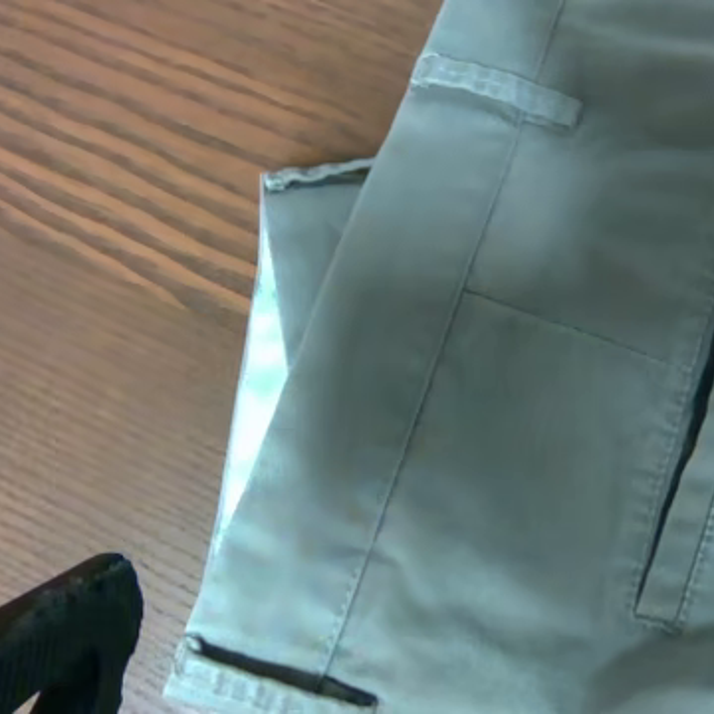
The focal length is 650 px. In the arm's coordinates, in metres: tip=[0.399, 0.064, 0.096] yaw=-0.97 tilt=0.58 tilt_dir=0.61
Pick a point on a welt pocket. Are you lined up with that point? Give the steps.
Welt pocket: pixel (709, 399)
Where the gripper would land: (443, 523)
Gap right in the picture ≈ 0.069 m
Gap up in the picture ≈ 0.032 m
Picture right, in the arm's axes = (cos(yaw), sin(yaw)) = (cos(-0.97), sin(-0.97)) = (0.565, -0.825)
Picture up, in the arm's axes = (-sin(yaw), cos(yaw)) = (0.825, 0.565)
Move = gap right × picture right + gap up × picture up = 0.069 × (0.565, -0.825) + 0.032 × (0.825, 0.565) = (0.065, -0.039) m
Goal = tip + move = (0.399, 0.064) + (0.065, -0.039) = (0.464, 0.025) m
Distance to move = √(0.065² + (-0.039)²) = 0.076 m
Lined up (within 0.02 m)? 0.076 ≥ 0.02, so no
